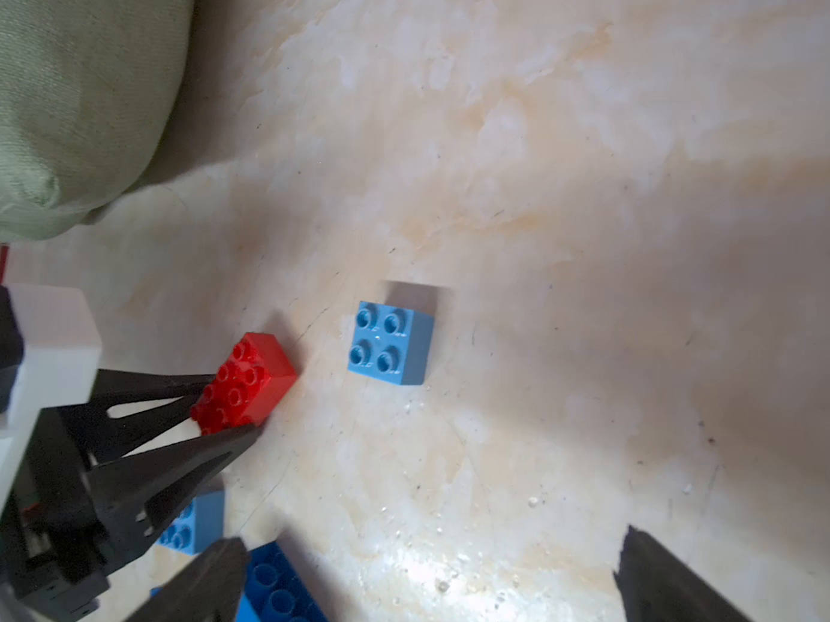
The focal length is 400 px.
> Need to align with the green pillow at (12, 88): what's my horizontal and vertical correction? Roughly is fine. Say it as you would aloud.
Left two hundred one millimetres / up one hundred two millimetres.
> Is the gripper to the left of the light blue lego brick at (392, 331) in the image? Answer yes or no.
No.
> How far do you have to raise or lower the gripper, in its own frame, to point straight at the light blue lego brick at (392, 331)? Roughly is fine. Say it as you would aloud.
Up nine millimetres.
